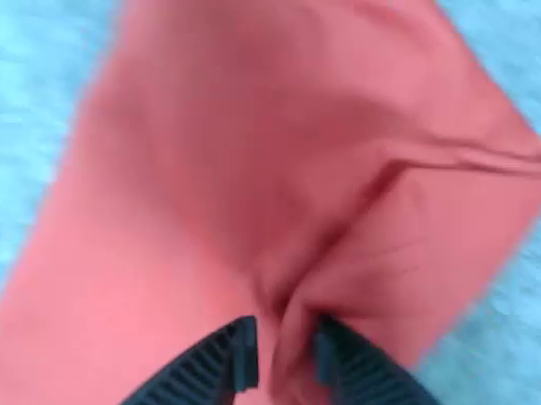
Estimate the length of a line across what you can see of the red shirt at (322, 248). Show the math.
Physical size ≈ 16.7 cm
Opposite edges: (25, 248), (512, 248)
Size in the image = 512 - 25 = 487 px
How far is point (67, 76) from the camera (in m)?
0.159
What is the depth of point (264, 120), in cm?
14.3
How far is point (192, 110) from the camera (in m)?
0.156
